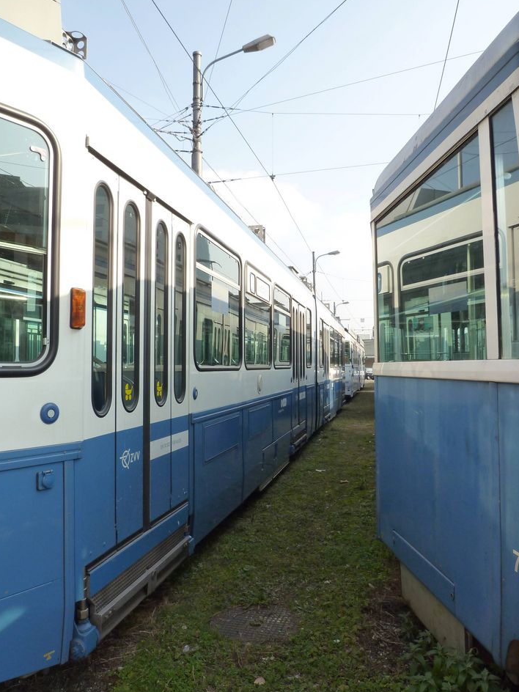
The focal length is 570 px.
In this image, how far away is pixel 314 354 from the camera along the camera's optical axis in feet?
40.6

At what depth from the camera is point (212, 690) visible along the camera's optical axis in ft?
10.00

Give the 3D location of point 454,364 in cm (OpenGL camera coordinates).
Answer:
(103, -10, -298)

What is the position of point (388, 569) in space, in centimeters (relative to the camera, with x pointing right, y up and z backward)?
(107, -186, -468)

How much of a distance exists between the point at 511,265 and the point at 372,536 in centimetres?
378

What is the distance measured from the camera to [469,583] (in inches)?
109

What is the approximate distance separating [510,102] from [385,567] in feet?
12.1

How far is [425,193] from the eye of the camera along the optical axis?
3468 millimetres

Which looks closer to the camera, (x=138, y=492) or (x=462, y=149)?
(x=462, y=149)

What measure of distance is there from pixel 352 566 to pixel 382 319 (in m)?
2.14

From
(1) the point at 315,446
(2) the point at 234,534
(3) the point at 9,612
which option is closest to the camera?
(3) the point at 9,612

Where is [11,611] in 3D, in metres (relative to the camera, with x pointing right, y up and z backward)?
(-1.12, -1.20, -2.54)

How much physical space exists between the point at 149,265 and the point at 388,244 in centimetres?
172

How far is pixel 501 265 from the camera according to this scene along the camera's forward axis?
254 centimetres

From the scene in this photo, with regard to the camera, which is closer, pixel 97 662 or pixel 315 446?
pixel 97 662

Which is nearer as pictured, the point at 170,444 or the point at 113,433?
the point at 113,433

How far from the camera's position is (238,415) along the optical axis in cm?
582

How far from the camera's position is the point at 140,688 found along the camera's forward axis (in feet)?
9.93

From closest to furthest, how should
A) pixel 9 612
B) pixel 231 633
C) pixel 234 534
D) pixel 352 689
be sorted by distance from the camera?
pixel 9 612 < pixel 352 689 < pixel 231 633 < pixel 234 534

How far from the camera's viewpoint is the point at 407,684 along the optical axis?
9.95 ft

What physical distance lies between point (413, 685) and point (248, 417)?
3588 mm

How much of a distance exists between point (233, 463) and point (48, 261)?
3.32 m

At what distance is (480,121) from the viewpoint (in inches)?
106
